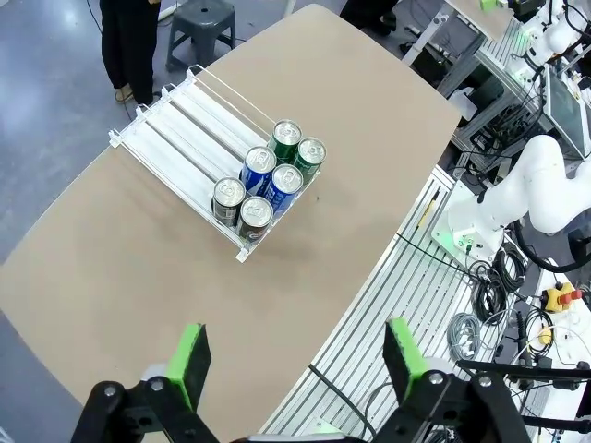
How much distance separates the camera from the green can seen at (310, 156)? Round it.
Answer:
The green can seen at (310, 156) sits about 56 cm away.
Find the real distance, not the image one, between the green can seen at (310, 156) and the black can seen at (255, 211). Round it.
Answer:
Approximately 14 cm.
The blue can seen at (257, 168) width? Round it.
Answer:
Best guess: 5 cm.
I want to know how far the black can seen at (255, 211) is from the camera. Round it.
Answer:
Approximately 52 cm.
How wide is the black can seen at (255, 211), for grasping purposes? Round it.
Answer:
Approximately 5 cm.
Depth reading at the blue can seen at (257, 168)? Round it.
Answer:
Roughly 53 cm from the viewpoint.
